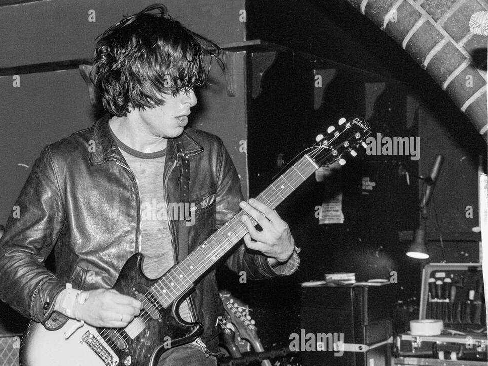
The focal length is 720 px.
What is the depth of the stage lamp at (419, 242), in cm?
423.8
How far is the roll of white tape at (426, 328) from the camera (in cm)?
388.1
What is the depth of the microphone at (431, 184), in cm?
498.0
